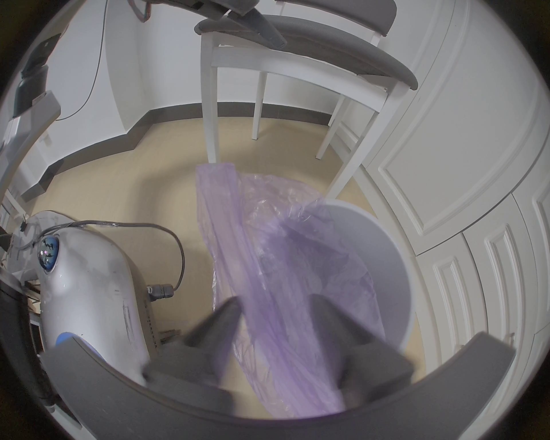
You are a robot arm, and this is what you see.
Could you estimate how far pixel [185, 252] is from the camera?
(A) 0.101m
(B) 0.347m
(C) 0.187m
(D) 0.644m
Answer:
B
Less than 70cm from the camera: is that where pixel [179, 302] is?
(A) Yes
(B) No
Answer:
A
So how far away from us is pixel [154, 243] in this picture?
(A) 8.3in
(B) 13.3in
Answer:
B
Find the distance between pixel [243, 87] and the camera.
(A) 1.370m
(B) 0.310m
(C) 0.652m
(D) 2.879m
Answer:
C
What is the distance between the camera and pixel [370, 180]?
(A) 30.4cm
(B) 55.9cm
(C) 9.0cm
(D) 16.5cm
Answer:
B
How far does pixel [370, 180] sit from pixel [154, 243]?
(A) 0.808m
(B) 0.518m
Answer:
A
